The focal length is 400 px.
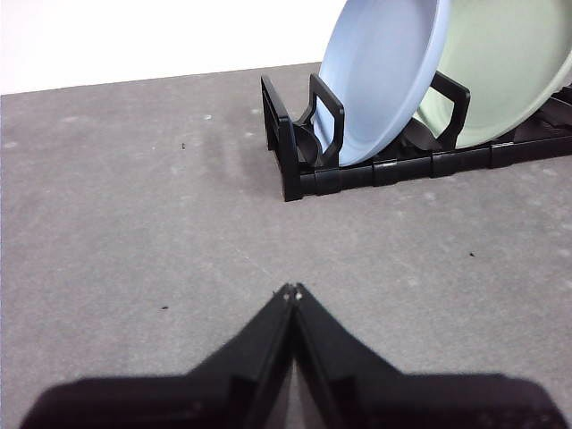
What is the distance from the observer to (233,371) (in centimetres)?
7.9

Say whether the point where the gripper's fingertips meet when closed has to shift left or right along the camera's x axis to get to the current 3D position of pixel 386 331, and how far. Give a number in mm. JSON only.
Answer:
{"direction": "right", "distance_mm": 56}

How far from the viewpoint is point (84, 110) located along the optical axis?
1.866 ft

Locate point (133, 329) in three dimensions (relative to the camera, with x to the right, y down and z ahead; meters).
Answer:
(-0.099, 0.071, 0.254)

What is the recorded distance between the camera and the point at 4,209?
0.371 meters

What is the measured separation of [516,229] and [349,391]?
303 mm

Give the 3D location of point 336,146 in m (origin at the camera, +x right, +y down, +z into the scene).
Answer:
(0.039, -0.062, 0.360)

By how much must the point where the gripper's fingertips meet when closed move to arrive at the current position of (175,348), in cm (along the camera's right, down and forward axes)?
(-6.9, 5.2, 10.9)

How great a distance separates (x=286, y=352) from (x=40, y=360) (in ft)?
0.667

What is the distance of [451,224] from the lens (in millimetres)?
321

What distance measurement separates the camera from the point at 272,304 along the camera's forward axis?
0.113 metres

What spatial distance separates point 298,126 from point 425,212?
0.527 ft

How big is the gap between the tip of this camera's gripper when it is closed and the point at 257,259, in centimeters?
17.1

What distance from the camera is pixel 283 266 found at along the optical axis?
29.3 cm

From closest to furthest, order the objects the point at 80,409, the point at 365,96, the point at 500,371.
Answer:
the point at 80,409 → the point at 500,371 → the point at 365,96

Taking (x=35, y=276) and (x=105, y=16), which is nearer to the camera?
(x=35, y=276)

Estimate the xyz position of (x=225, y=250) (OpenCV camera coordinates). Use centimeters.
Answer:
(-5.2, 2.7, 31.0)

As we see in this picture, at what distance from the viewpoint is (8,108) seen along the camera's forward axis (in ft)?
1.936

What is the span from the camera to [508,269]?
27.9 centimetres

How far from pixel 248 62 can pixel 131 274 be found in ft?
1.664

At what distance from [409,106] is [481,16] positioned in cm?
18.3

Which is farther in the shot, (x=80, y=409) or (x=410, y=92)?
(x=410, y=92)

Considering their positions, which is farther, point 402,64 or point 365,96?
point 365,96

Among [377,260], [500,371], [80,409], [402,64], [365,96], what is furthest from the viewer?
[365,96]

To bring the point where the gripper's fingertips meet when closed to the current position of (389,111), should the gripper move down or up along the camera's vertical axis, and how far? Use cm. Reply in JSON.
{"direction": "up", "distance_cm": 11.6}

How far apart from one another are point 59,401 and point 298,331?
0.207 feet

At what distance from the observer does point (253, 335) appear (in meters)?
0.094
